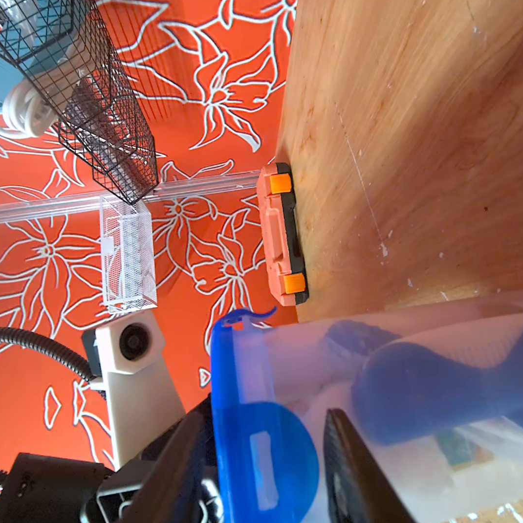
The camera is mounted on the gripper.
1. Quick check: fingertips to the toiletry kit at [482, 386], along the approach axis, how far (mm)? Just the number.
16
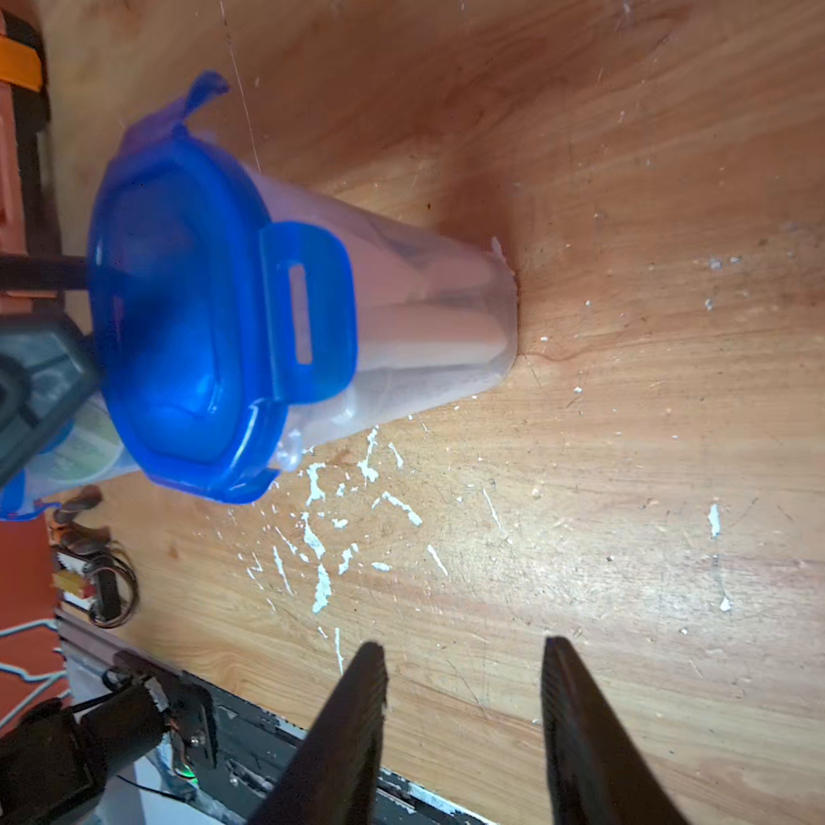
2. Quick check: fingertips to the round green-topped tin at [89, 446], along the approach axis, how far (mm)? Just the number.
139
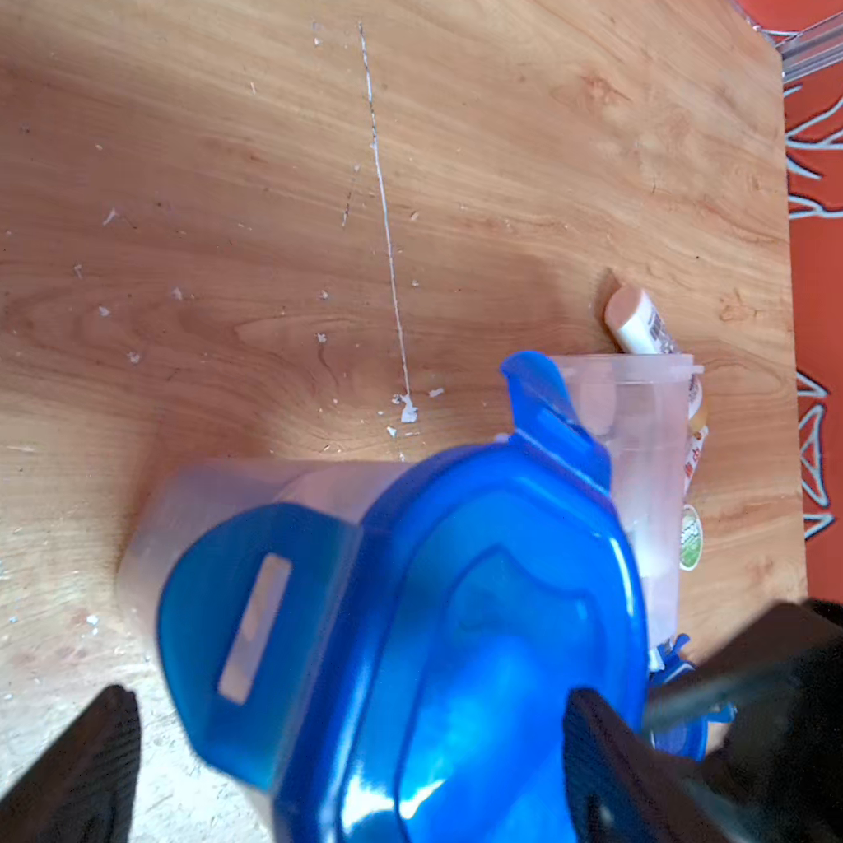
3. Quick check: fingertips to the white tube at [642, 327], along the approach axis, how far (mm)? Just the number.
281
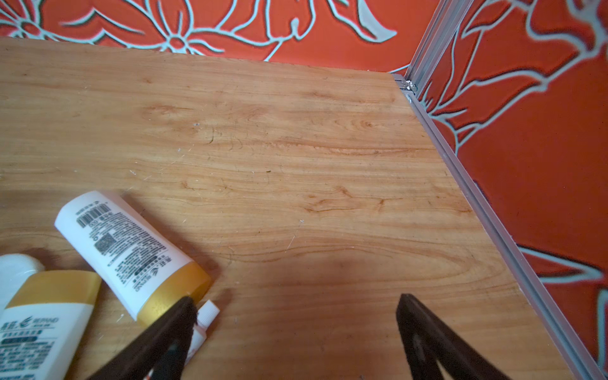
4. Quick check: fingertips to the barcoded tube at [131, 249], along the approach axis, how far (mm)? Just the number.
48
